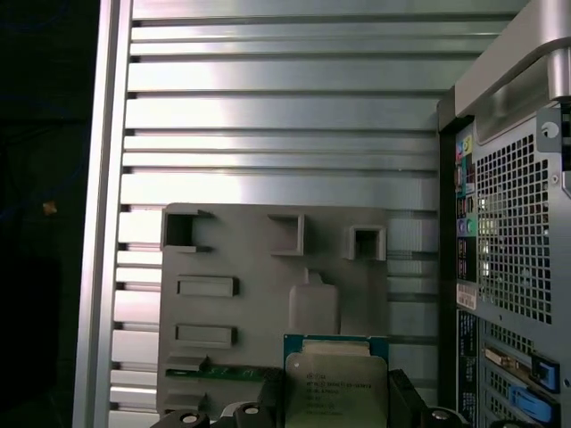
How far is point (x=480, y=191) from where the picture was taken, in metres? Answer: 0.275 metres
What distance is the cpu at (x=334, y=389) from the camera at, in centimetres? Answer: 13.3 centimetres
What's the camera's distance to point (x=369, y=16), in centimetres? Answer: 35.0 centimetres
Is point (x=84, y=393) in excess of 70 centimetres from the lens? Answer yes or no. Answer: no
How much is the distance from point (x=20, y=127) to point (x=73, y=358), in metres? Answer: 0.830 metres
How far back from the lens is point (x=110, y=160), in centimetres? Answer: 36.3 centimetres
